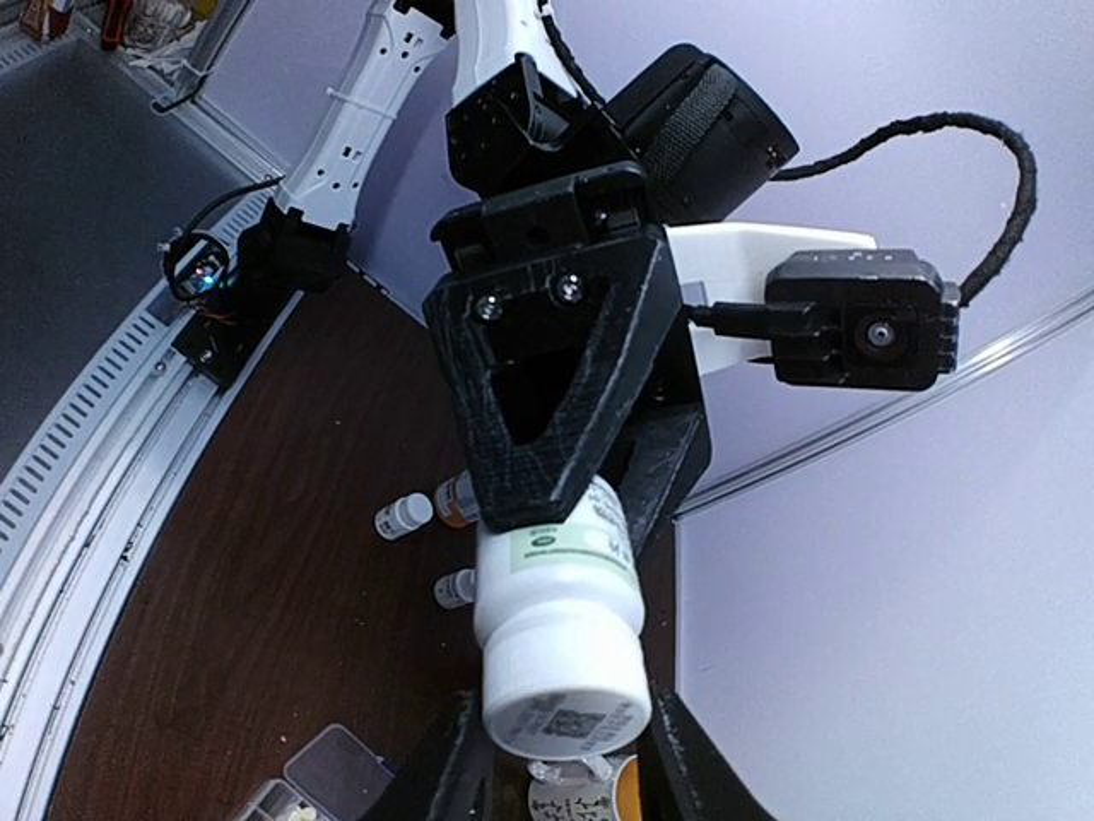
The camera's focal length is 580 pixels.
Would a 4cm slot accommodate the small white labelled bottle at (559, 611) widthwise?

Yes.

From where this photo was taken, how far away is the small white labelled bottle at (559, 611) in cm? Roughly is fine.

8

